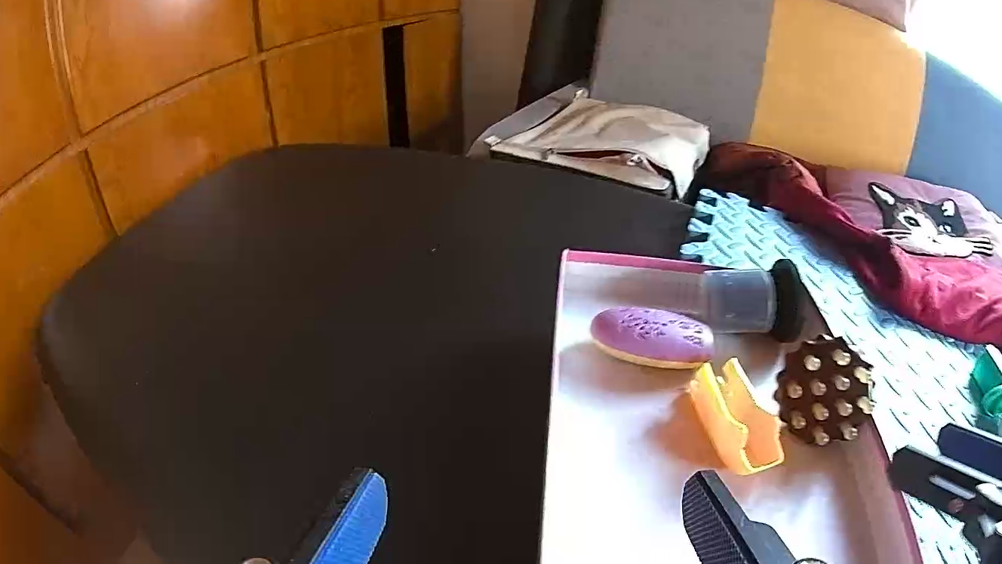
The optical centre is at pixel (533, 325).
1. where is the brown studded ball relative to the camera? answer as x, y, z in m, using x right, y down, z forward.
0.160, 0.026, 0.219
2. Give the position of the purple oval soap in the camera frame (x right, y down, z forward), in m.
0.066, -0.006, 0.259
